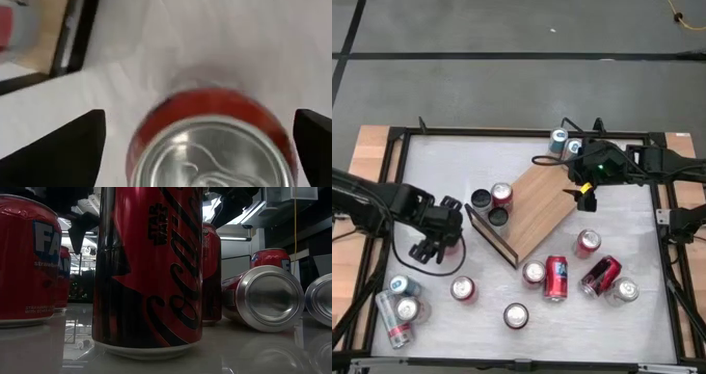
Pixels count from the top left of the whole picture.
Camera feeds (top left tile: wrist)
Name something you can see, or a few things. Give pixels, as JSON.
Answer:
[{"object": "upright red can", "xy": [210, 171]}]

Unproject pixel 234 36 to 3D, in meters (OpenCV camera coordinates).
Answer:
(0.047, -0.039, 0.214)

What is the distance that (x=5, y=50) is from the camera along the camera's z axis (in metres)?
0.155

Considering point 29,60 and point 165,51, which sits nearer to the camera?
point 29,60

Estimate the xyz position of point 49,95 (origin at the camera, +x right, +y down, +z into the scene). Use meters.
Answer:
(-0.088, 0.002, 0.237)

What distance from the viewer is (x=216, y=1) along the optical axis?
211 mm

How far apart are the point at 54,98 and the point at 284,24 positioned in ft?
0.572

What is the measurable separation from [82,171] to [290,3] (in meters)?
0.179

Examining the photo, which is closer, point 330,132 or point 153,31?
point 330,132

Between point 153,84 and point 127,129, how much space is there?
1.55 inches

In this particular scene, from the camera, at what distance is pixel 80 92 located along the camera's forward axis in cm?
23.4

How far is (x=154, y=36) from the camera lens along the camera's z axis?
0.722 feet

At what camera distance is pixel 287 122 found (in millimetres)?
221

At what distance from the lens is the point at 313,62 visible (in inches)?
8.33

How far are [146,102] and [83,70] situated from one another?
0.172 ft

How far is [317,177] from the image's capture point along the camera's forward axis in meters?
0.093

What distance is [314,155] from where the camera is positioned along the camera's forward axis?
0.306ft

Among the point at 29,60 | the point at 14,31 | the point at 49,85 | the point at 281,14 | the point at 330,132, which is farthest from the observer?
the point at 49,85
